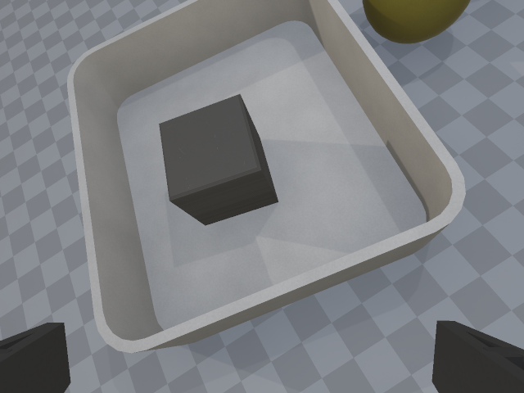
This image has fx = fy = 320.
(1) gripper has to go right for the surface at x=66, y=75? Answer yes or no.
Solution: No
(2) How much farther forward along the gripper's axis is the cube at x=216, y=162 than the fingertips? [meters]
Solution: Approximately 0.071 meters
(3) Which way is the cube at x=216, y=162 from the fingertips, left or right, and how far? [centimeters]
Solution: Left: 1.8 centimeters
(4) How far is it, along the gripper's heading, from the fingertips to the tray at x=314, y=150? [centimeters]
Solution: Approximately 11.2 centimeters
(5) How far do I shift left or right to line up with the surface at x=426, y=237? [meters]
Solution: Right: 0.063 meters
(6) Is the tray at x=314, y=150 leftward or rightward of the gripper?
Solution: Right
